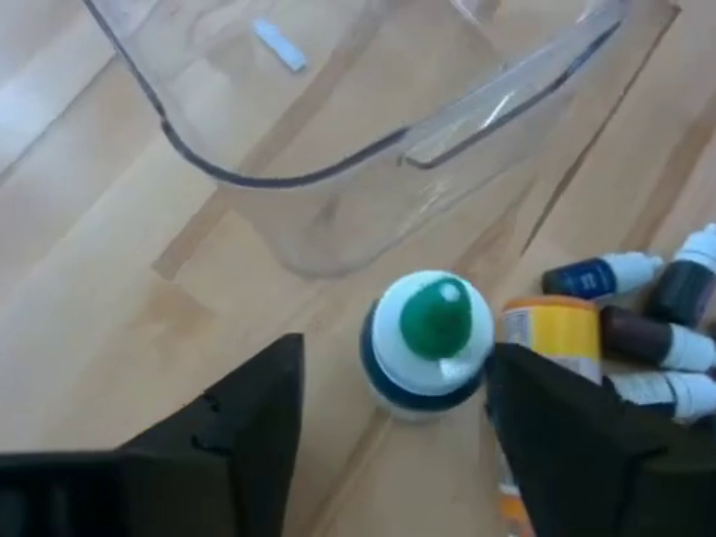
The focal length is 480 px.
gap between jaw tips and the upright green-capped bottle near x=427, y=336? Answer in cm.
It's 0.8 centimetres.
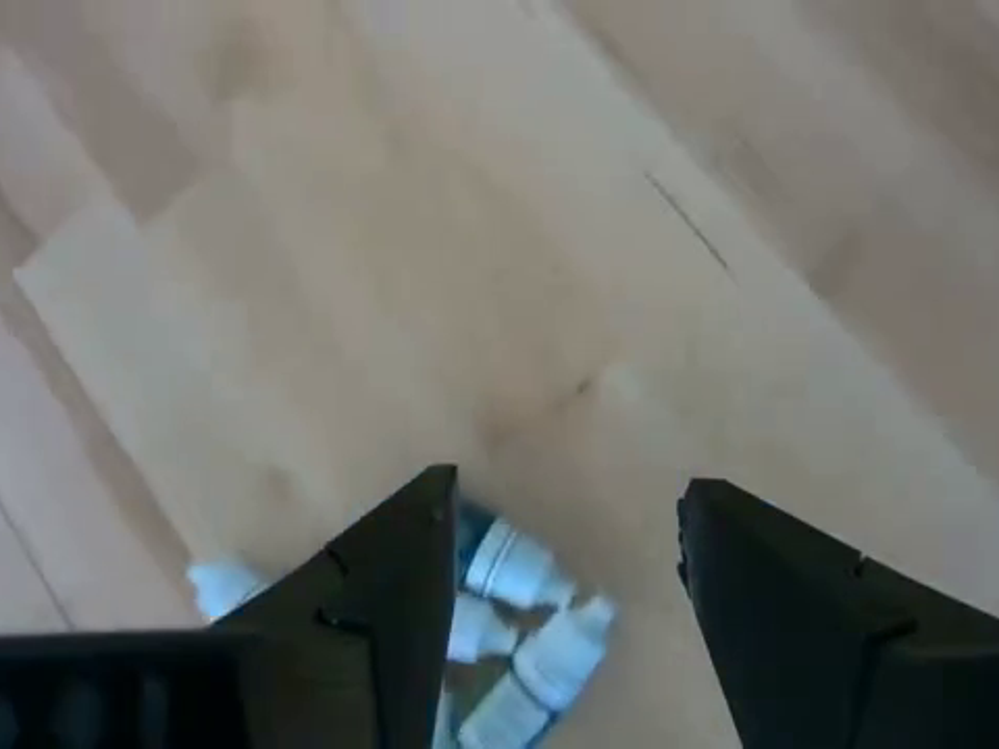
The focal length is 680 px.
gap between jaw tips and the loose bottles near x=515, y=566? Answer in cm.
It's 6.8 centimetres.
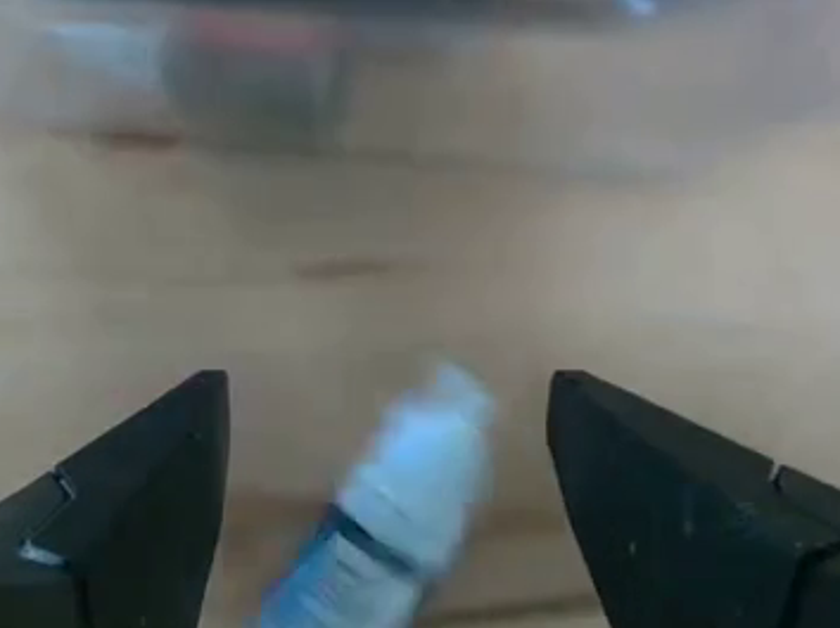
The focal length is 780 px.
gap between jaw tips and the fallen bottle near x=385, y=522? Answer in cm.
It's 1.7 centimetres.
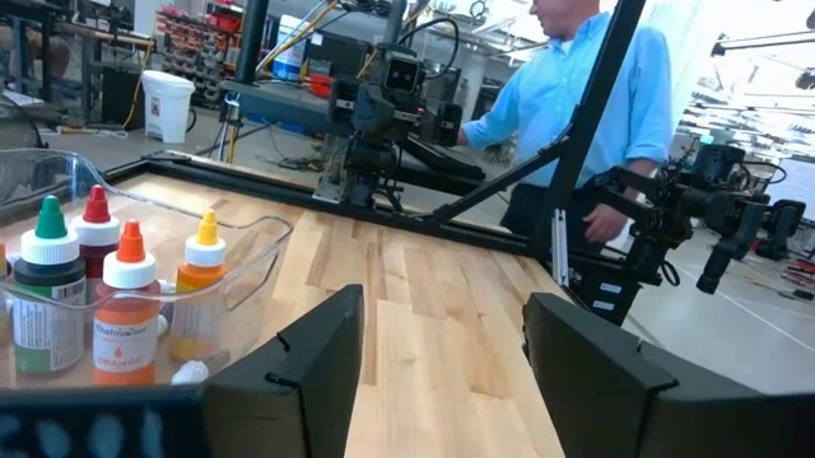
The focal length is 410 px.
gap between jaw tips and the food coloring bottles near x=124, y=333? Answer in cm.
It's 25.2 centimetres.
